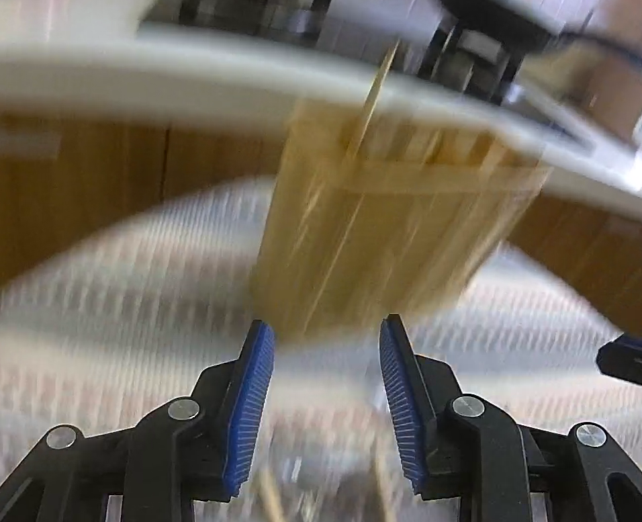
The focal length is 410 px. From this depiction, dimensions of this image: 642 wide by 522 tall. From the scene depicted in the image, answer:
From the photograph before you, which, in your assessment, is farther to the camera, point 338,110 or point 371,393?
point 371,393

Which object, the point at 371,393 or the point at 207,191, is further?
the point at 207,191

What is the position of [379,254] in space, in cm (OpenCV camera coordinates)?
(3.3, -0.4, 23.5)

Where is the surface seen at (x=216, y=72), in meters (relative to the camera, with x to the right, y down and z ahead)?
(-0.086, -0.153, 0.305)

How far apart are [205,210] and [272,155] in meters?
0.083

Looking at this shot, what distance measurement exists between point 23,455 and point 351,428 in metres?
0.206

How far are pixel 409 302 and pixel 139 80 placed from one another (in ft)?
0.907

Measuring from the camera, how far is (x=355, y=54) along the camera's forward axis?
0.484 m

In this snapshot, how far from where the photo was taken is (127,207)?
387 mm

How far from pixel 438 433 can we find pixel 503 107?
60.6 centimetres

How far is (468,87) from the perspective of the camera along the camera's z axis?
57.0cm

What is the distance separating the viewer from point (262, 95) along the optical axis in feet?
1.074

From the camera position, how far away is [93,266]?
27.7cm

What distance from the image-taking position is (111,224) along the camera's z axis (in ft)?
1.302

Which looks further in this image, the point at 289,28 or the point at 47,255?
the point at 289,28

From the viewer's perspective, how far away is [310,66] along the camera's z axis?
38.7cm

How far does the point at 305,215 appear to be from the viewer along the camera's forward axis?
0.214m

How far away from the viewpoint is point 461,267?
0.988 feet

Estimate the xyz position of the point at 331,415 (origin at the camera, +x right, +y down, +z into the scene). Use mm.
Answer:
(6, 102, 258)

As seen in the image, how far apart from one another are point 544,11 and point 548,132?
666mm

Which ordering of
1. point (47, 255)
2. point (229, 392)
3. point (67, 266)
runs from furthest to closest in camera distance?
point (47, 255) > point (67, 266) > point (229, 392)

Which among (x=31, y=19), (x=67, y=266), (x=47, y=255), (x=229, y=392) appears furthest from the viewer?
(x=47, y=255)

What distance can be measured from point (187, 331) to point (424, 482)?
0.228 m
